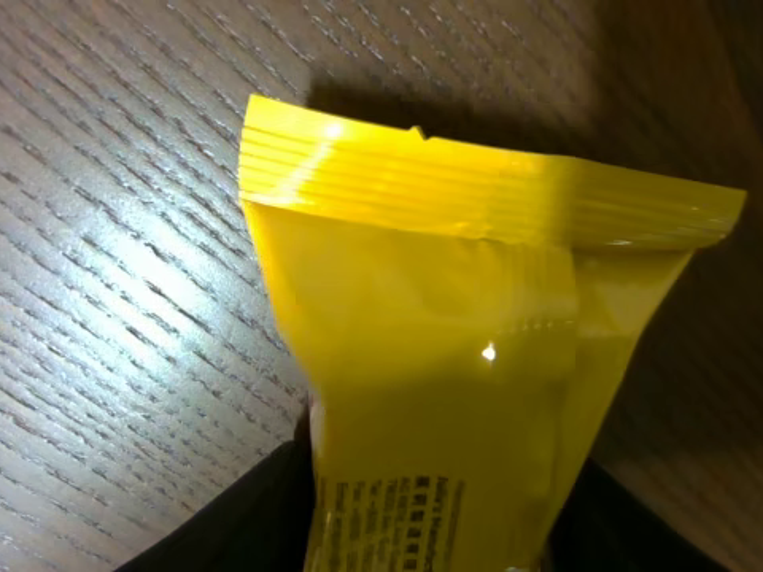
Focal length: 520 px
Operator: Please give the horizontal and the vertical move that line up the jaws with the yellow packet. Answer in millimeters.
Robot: right 8 mm; up 40 mm
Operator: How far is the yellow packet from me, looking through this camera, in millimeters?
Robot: 81 mm
